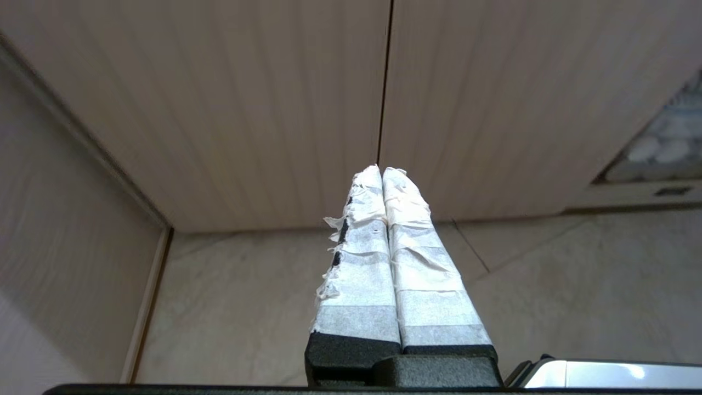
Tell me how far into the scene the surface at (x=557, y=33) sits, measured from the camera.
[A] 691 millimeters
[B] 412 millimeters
B
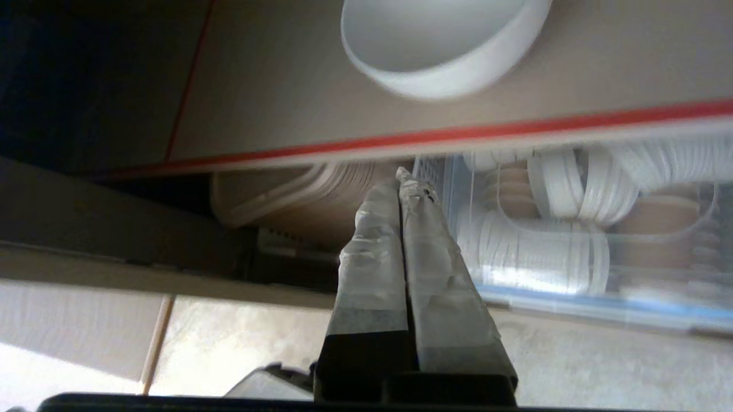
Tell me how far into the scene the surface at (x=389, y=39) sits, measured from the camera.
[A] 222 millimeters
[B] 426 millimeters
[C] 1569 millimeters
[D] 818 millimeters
A
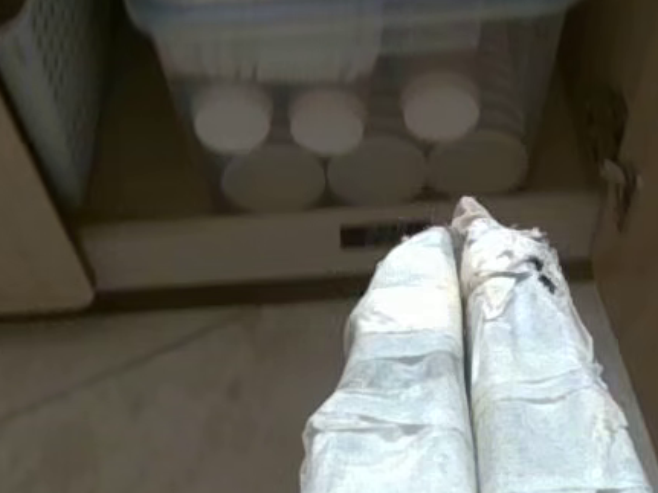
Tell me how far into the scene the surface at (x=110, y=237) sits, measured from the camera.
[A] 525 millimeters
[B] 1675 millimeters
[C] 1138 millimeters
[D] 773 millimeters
D
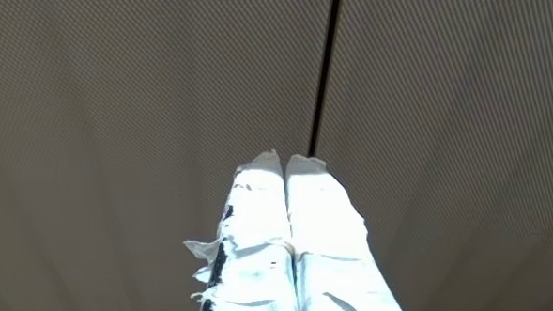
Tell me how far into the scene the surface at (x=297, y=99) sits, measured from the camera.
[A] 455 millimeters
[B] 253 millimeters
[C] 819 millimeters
B
